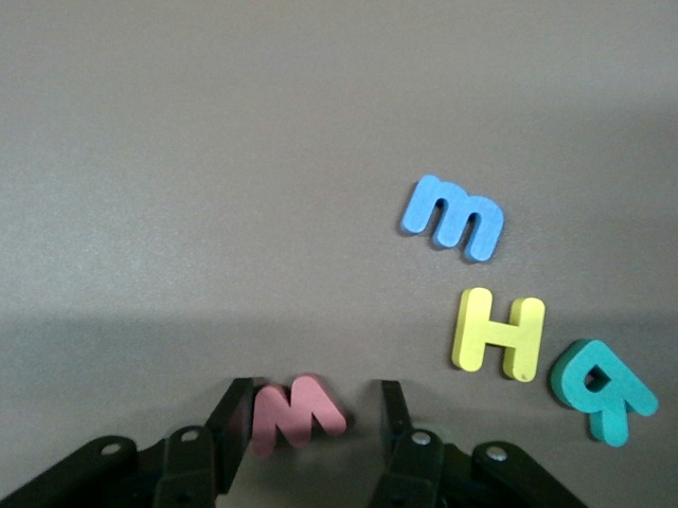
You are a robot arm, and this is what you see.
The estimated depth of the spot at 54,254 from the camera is 6.4 inches.
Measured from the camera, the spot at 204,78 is 6.7 inches away.
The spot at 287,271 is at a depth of 6.4 inches.
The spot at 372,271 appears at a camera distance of 6.4 inches.
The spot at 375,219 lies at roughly 6.5 inches from the camera.
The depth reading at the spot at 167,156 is 6.6 inches.
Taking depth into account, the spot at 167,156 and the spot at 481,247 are 5.1 inches apart.
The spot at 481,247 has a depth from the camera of 6.2 inches.
